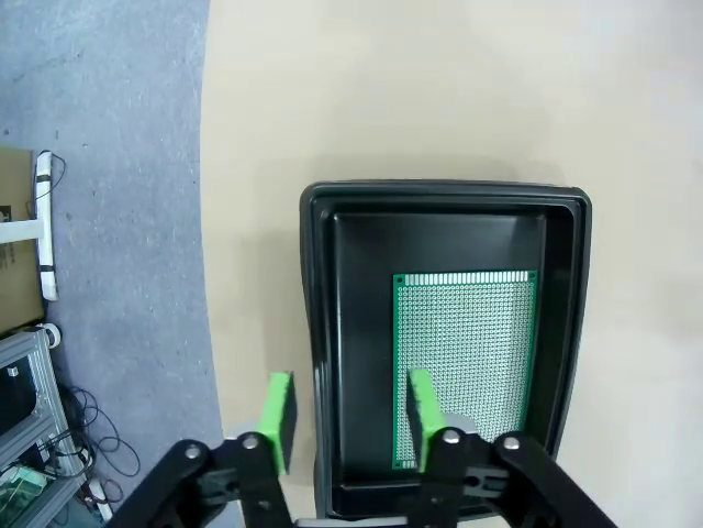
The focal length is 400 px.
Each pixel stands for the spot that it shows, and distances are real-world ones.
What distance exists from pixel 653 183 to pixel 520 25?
13.0 centimetres

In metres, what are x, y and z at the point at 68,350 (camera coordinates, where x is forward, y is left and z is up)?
(1.101, 0.981, -0.279)

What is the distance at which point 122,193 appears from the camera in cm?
102.6

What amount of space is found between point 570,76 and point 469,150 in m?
0.09

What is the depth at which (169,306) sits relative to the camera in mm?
1084

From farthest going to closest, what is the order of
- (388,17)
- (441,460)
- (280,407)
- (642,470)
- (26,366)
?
(26,366) > (642,470) > (388,17) > (280,407) > (441,460)

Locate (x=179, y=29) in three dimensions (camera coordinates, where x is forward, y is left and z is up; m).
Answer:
(0.953, 0.518, 0.718)

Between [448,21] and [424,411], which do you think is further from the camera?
[448,21]

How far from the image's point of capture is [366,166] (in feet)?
0.64

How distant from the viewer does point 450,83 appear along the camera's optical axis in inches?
7.45

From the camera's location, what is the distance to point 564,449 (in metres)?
0.23

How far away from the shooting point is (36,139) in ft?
3.22

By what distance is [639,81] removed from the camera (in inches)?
7.45

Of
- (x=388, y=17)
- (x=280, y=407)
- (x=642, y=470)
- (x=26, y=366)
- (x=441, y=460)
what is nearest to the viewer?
(x=441, y=460)

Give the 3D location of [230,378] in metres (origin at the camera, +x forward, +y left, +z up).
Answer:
(0.209, 0.069, -0.061)

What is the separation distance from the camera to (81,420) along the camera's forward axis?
3.752 ft

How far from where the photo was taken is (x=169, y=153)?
101.3 cm

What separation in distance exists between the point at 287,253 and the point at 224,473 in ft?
0.40

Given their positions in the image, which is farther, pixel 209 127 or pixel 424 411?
pixel 209 127

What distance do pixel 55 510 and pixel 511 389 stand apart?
58.73 inches

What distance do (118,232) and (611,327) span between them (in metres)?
1.21

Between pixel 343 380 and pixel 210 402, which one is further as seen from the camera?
pixel 210 402

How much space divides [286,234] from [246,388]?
8.9cm
